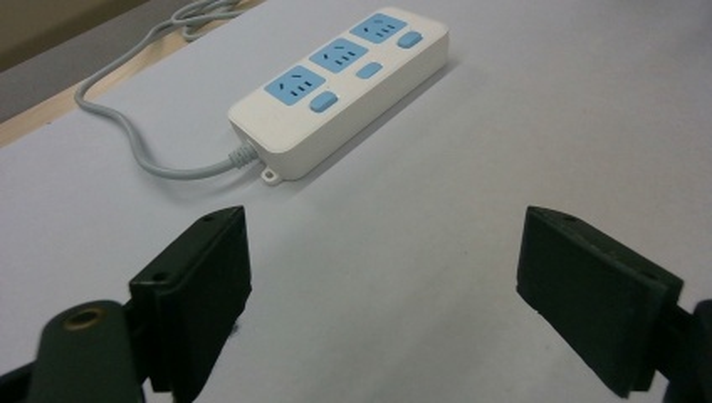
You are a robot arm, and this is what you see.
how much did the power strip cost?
can't tell from the photo.
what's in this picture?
a white power strip with blue sockets and switches and a grey cord sits on a pale surface, with two dark gripper fingers in the foreground.
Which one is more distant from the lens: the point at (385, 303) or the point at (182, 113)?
the point at (182, 113)
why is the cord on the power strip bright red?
it's not red, it's grey.
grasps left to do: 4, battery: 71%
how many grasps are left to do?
there are 4 grasps left to do.
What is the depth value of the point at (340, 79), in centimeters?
25.4 centimeters
